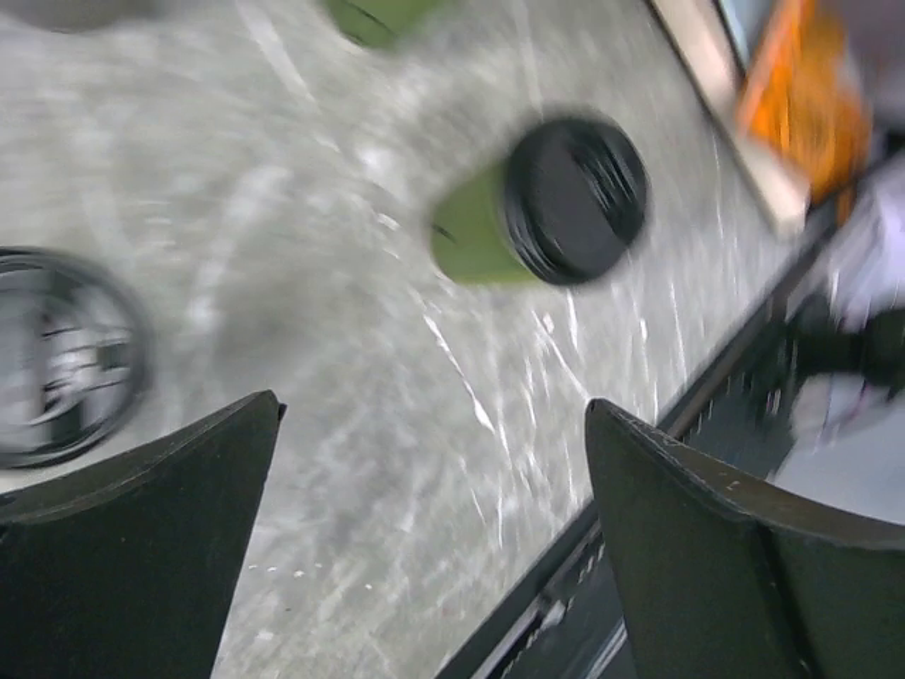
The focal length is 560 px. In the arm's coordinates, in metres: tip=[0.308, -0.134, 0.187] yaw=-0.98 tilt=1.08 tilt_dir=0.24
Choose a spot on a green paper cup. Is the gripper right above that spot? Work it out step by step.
Green paper cup: pixel (552, 212)
Going straight down, the gripper lands at: (265, 401)
Gap right in the picture ≈ 0.096 m
Gap up in the picture ≈ 0.088 m
Picture right, in the arm's axes = (cos(yaw), sin(yaw)) = (cos(-0.98), sin(-0.98)) = (0.557, -0.830)
Picture up, in the arm's axes = (-sin(yaw), cos(yaw)) = (0.830, 0.557)
Move = gap right × picture right + gap up × picture up = 0.096 × (0.557, -0.830) + 0.088 × (0.830, 0.557) = (0.127, -0.031) m
Goal = tip + move = (0.308, -0.134) + (0.127, -0.031) = (0.435, -0.165) m
Distance to move = √(0.127² + (-0.031)²) = 0.131 m
Lined up (within 0.02 m)? 0.131 ≥ 0.02, so no
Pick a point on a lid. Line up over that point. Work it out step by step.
Lid: pixel (576, 177)
Going straight down, the gripper lands at: (265, 401)
Gap right in the picture ≈ 0.111 m
Gap up in the picture ≈ 0.108 m
Picture right, in the arm's axes = (cos(yaw), sin(yaw)) = (cos(-0.98), sin(-0.98)) = (0.557, -0.830)
Picture up, in the arm's axes = (-sin(yaw), cos(yaw)) = (0.830, 0.557)
Move = gap right × picture right + gap up × picture up = 0.111 × (0.557, -0.830) + 0.108 × (0.830, 0.557) = (0.151, -0.032) m
Goal = tip + move = (0.308, -0.134) + (0.151, -0.032) = (0.459, -0.166) m
Distance to move = √(0.151² + (-0.032)²) = 0.154 m
Lined up before the move (within 0.02 m)? 0.154 ≥ 0.02, so no
